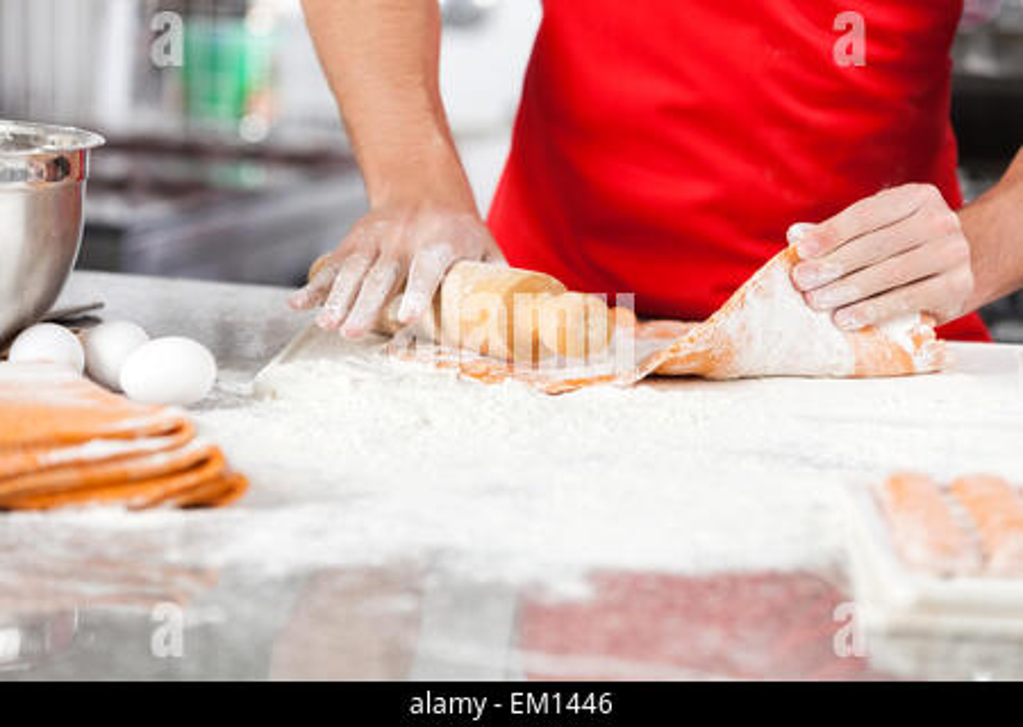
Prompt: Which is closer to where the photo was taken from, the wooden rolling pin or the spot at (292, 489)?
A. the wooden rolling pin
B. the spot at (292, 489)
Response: B

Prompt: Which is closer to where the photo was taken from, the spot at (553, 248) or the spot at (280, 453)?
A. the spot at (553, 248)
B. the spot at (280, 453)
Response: B

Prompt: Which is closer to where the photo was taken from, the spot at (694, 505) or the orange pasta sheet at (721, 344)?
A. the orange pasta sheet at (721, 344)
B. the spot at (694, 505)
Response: B

